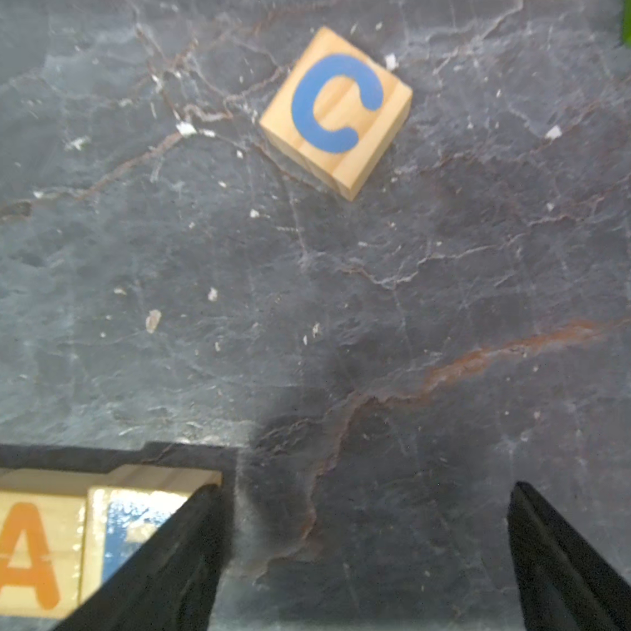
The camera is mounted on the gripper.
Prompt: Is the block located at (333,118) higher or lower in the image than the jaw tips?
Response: higher

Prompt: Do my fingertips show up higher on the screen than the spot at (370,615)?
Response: yes

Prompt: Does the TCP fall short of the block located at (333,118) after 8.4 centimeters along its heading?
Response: no

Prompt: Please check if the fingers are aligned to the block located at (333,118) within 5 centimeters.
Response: no

